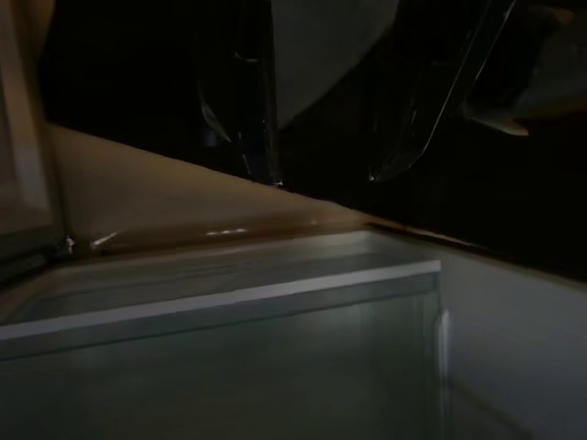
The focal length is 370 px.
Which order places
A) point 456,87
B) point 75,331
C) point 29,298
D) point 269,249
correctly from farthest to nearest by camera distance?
1. point 269,249
2. point 29,298
3. point 75,331
4. point 456,87

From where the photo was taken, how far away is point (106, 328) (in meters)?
0.326

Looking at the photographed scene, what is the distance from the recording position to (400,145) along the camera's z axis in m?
0.085

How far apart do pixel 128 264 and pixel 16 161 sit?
19.7 centimetres

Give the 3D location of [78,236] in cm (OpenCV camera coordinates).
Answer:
(-34.7, 1.2, 58.7)

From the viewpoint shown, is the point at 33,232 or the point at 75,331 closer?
the point at 75,331

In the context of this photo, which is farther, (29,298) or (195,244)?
(195,244)

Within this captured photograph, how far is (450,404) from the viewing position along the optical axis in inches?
15.34

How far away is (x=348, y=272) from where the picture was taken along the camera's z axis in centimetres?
36.4

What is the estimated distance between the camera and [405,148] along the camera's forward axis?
0.085 meters

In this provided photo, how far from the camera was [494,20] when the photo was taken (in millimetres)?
61

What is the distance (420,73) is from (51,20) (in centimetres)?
69.2

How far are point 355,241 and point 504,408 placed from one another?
0.315 m

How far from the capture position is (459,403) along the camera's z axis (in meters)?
0.377

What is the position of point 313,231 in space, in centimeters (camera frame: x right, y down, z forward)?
(3.7, 0.4, 63.8)

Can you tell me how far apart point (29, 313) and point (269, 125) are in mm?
385

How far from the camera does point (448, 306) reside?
1.256 feet

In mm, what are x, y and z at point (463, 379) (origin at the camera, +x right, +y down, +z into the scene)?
(175, 153, 368)

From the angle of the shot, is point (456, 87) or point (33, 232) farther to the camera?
point (33, 232)

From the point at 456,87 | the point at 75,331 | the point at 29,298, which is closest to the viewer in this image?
the point at 456,87

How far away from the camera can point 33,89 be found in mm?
528

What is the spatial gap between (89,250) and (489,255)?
57.2cm

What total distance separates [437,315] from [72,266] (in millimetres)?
500
